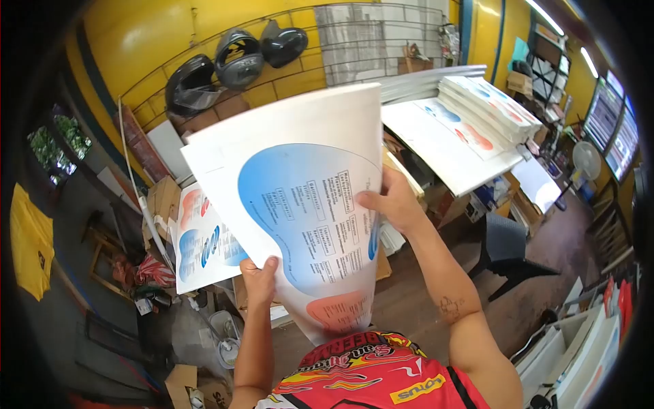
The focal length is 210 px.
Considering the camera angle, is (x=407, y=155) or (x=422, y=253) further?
(x=407, y=155)

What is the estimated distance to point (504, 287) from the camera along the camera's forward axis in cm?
101.9

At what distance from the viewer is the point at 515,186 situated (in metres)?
1.278

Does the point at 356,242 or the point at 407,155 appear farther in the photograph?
the point at 407,155

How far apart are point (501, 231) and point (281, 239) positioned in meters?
1.326

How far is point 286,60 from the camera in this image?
2.740 ft

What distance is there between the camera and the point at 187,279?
78.1 centimetres

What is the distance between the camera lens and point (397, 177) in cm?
29.4

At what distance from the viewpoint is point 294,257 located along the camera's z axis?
1.078 feet

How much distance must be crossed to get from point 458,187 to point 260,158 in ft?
3.077

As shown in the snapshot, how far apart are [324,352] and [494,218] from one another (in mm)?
1331

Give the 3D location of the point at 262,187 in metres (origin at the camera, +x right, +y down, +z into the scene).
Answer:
(-0.082, -0.034, 0.242)

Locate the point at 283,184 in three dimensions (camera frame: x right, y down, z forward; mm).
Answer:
(-56, -36, 241)

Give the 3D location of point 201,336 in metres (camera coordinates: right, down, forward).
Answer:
(-1.013, 0.947, 1.198)

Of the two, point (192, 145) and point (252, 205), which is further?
point (252, 205)

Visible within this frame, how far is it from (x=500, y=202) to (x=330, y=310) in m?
1.704

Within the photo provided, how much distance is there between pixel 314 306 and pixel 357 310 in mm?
126

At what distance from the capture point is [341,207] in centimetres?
27.1

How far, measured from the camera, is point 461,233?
1.207 m

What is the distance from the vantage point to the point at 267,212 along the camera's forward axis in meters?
0.267

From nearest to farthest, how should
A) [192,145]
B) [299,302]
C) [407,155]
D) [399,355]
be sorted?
[192,145] < [399,355] < [299,302] < [407,155]

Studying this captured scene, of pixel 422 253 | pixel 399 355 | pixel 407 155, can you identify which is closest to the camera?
pixel 399 355

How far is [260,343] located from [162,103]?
137.8 centimetres
